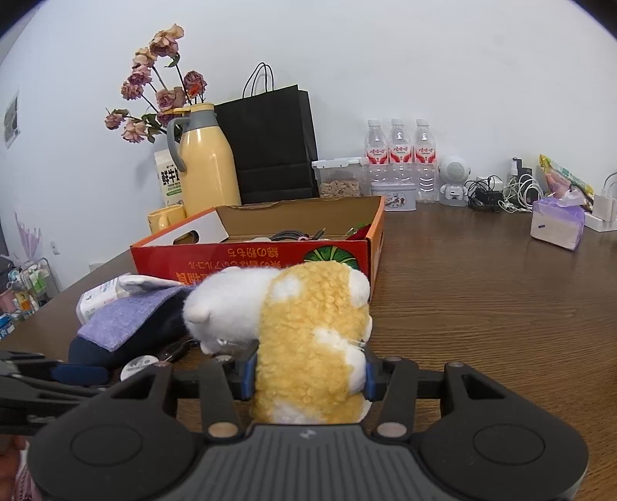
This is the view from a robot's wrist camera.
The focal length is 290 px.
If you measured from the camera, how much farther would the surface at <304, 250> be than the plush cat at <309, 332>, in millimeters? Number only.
156
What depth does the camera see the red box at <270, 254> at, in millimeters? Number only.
284
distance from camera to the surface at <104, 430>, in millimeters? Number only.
45
